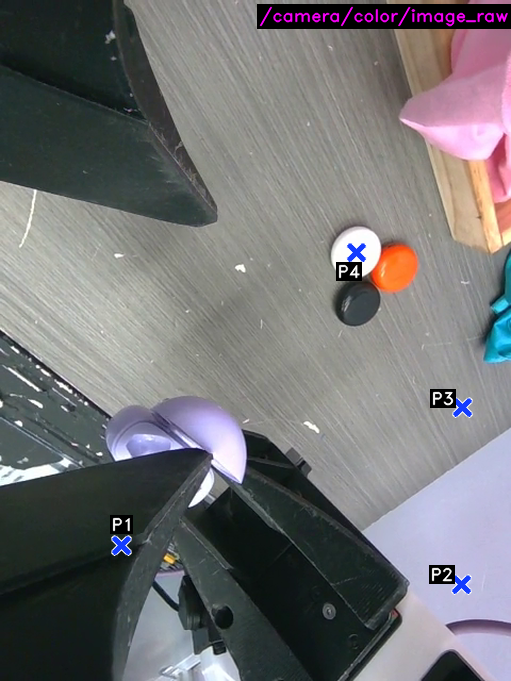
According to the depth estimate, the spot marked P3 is 0.60 meters from the camera.
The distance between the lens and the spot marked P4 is 0.39 meters.
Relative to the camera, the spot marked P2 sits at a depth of 0.60 meters.
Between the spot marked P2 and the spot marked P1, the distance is 0.69 meters.
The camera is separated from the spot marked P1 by 0.08 meters.
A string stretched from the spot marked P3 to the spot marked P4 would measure 0.34 meters.
